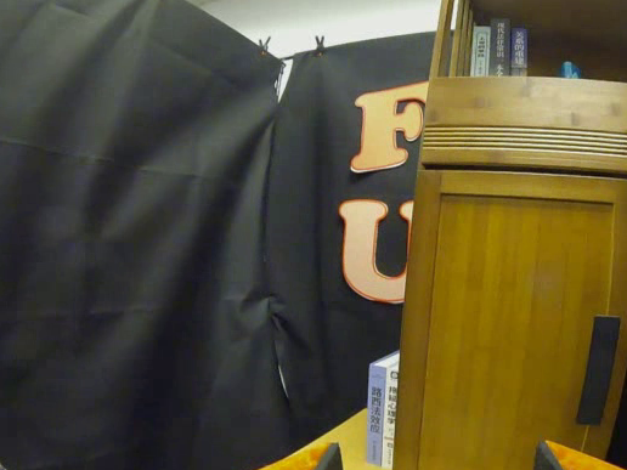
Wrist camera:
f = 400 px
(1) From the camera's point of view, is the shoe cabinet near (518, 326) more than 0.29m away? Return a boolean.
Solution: True
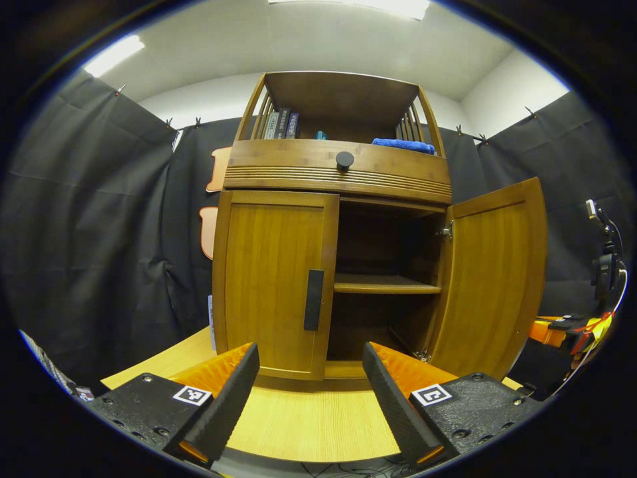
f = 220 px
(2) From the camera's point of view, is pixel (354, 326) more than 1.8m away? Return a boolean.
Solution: False
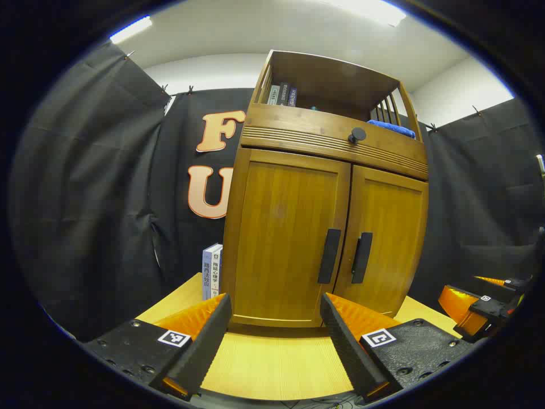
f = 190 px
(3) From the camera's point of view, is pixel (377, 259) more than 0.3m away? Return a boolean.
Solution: True
